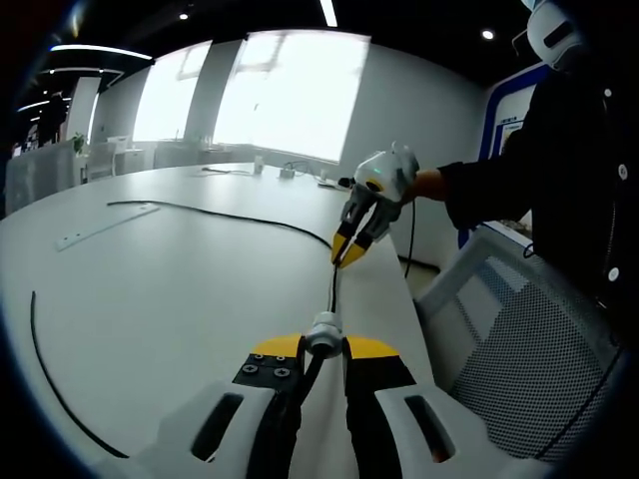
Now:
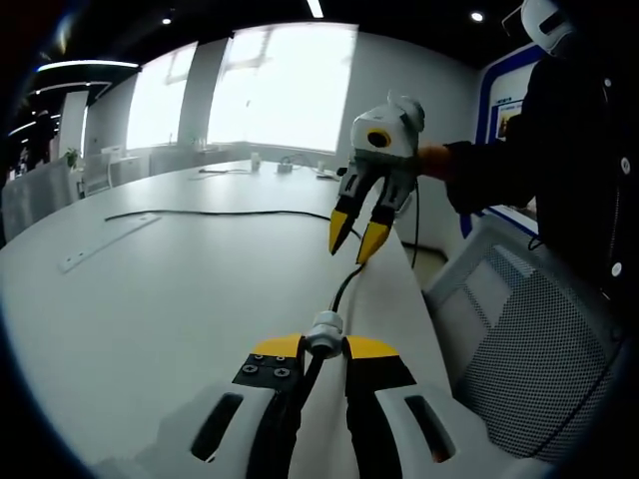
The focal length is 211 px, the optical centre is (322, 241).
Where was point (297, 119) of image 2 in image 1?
[303, 126]
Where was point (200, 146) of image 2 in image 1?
[205, 144]
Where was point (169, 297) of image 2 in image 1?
[163, 287]
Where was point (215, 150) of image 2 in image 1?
[220, 150]
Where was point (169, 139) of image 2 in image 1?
[175, 135]
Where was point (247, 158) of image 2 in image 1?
[250, 160]
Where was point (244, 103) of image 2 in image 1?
[252, 106]
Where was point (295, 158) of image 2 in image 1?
[298, 164]
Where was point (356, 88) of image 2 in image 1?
[364, 100]
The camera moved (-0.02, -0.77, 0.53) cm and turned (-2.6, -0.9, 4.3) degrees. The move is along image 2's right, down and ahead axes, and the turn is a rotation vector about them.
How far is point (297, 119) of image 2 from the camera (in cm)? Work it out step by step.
In image 1: (303, 126)
Lens distortion: too large to triangulate
Depth by eye ≈ 217.9 cm
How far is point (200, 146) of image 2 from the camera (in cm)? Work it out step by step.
In image 1: (205, 144)
Lens distortion: too large to triangulate
Depth by eye ≈ 209.1 cm
